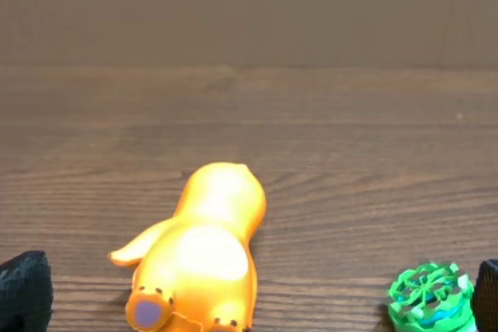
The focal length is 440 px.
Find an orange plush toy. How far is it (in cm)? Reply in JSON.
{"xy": [190, 305], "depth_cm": 20.9}
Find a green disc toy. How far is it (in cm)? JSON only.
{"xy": [431, 291], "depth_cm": 24.7}
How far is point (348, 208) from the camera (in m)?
0.357
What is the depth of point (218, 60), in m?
0.609
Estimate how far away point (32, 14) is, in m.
0.578
